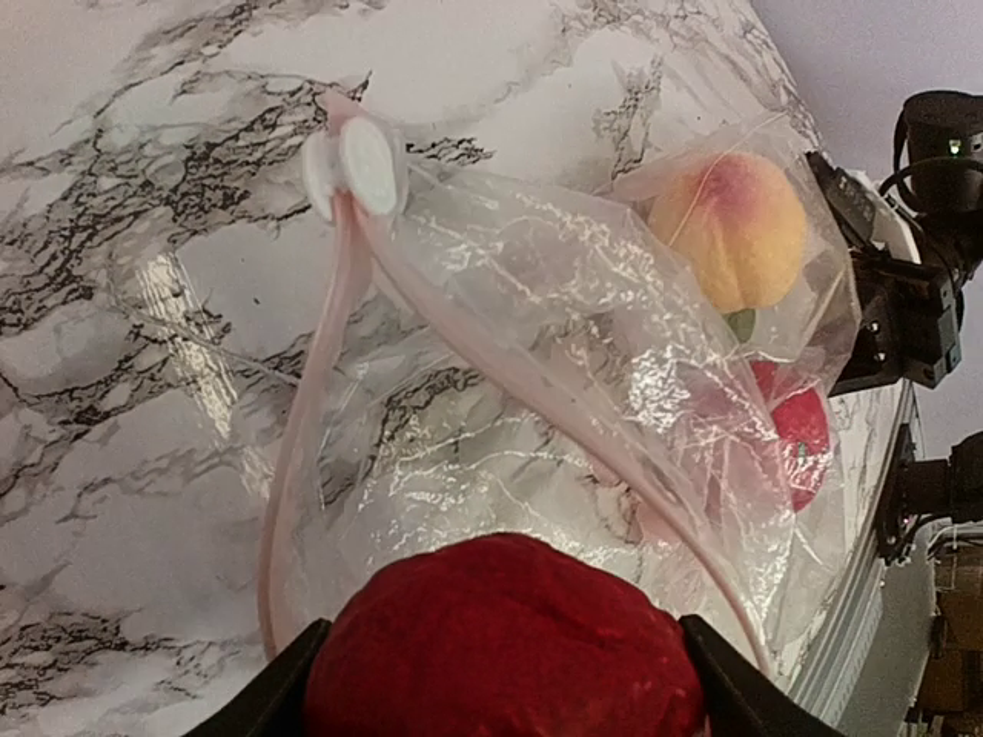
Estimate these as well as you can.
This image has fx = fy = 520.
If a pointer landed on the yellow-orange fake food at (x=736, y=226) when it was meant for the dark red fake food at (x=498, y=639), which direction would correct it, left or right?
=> Left.
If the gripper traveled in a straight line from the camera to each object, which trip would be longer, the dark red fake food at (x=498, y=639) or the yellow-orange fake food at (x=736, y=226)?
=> The yellow-orange fake food.
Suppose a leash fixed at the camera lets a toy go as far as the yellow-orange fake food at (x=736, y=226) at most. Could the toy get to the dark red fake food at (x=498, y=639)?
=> Yes.
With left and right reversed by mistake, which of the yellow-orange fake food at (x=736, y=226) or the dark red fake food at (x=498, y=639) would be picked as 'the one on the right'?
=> The dark red fake food.
